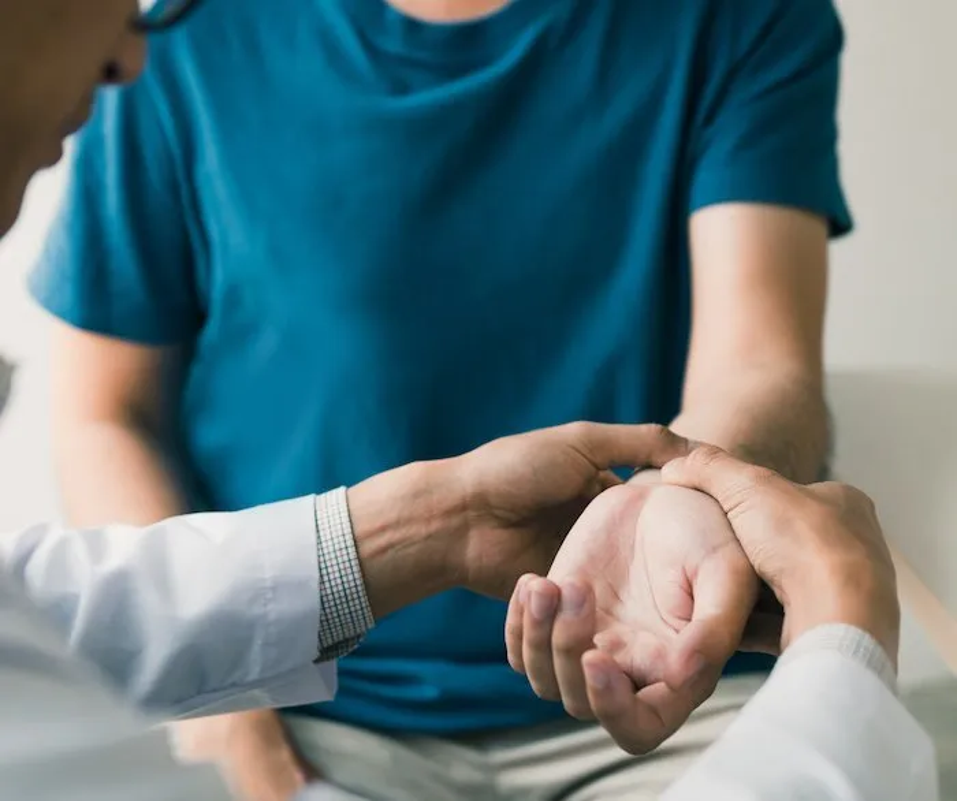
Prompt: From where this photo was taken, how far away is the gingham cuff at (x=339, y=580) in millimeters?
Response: 1036 millimeters.

